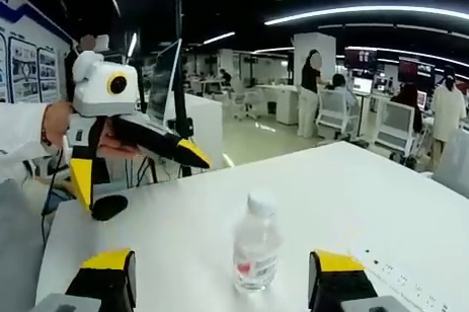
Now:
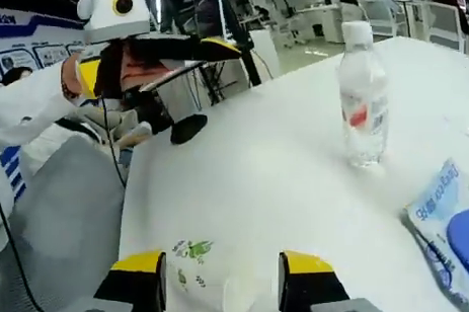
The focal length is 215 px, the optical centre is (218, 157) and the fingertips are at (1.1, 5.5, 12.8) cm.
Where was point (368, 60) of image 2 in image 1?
[264, 225]
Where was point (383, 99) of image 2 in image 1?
[270, 259]
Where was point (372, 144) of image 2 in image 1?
[255, 281]
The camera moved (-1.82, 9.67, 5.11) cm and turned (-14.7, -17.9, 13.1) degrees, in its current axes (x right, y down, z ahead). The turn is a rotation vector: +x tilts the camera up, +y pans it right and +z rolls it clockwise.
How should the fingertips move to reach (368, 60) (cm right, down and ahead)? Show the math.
In image 1: (264, 225)
Lens distortion: too large to triangulate
Depth ~ 15.1 cm
Right of the camera ~ 14.3 cm
Down from the camera ~ -9.3 cm
From the fingertips = (right, down, depth) - fingertips = (14.3, -9.3, 15.1) - (1.1, 5.5, 12.8) = (13.2, -14.8, 2.3) cm
Is that point where the fingertips would close? no
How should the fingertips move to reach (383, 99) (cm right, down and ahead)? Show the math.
In image 1: (270, 259)
Lens distortion: too large to triangulate
Depth ~ 16.3 cm
Right of the camera ~ 16.7 cm
Down from the camera ~ -5.8 cm
From the fingertips = (right, down, depth) - fingertips = (16.7, -5.8, 16.3) - (1.1, 5.5, 12.8) = (15.6, -11.3, 3.5) cm
Is that point where the fingertips would close? no
